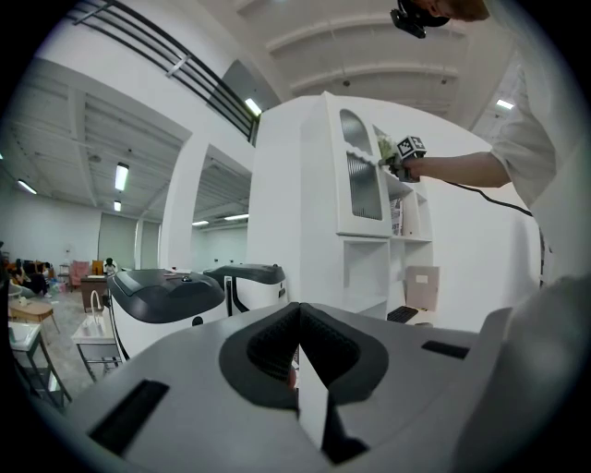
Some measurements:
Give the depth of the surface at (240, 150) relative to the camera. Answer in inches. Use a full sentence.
The surface at (240, 150) has a depth from the camera of 65.7 inches.
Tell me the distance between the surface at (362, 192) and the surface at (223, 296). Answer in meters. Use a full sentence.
distance from the surface at (362, 192) to the surface at (223, 296) is roughly 0.793 meters
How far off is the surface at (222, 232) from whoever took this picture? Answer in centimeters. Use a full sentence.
The camera is separated from the surface at (222, 232) by 608.7 centimeters.
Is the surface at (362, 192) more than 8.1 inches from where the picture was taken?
Yep
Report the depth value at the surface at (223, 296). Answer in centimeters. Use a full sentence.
The surface at (223, 296) lies at roughly 64.2 centimeters from the camera.
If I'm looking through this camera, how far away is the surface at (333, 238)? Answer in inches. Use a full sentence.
Looking through the camera, the surface at (333, 238) is about 16.2 inches away.
